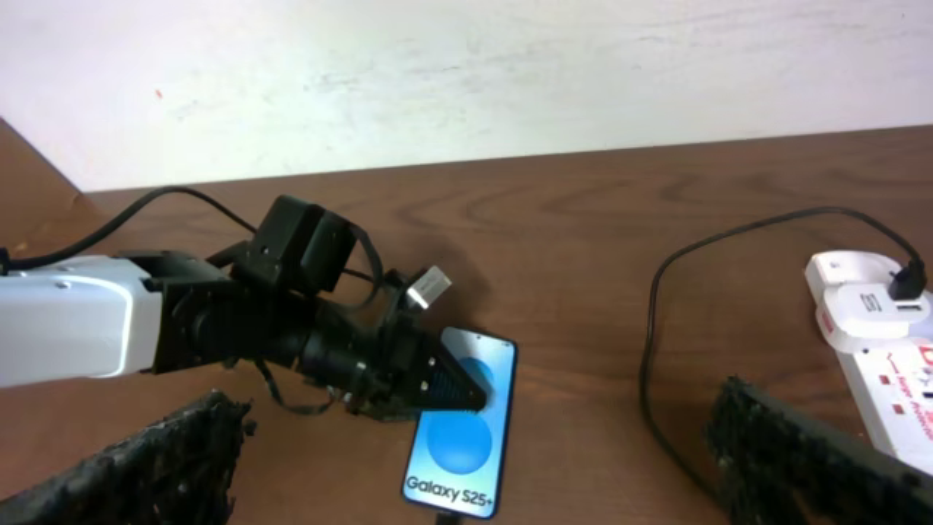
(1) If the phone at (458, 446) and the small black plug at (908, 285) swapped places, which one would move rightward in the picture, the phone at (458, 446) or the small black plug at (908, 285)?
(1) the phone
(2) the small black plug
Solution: (1)
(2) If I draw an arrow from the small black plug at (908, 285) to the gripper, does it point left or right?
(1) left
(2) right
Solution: (1)
